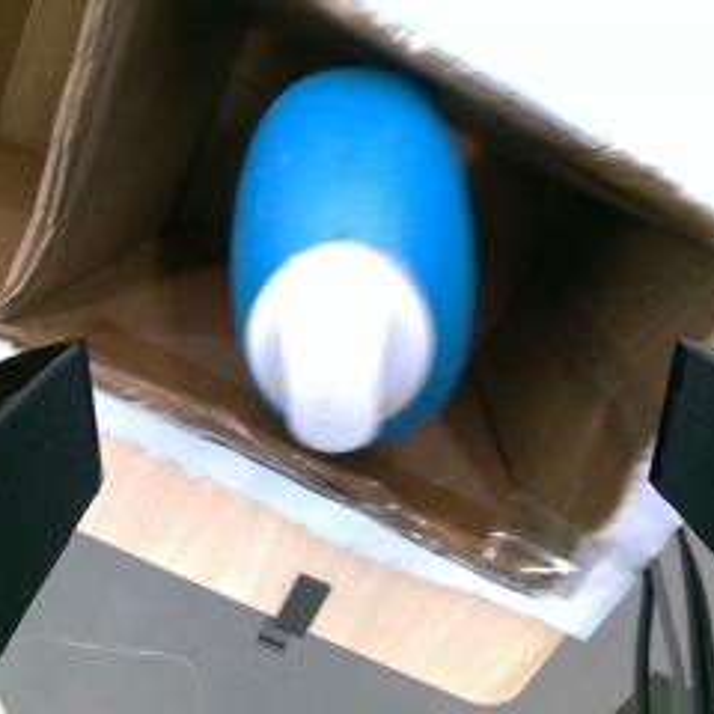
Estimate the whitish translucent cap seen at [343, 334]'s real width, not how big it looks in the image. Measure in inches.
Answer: 1.3 inches
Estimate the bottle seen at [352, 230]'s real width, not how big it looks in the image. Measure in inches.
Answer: 2.0 inches
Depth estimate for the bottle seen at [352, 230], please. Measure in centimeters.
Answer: 12.2 centimeters
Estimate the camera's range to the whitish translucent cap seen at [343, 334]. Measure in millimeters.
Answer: 104 millimeters
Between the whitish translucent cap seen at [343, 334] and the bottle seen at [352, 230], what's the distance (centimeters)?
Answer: 2.7 centimeters
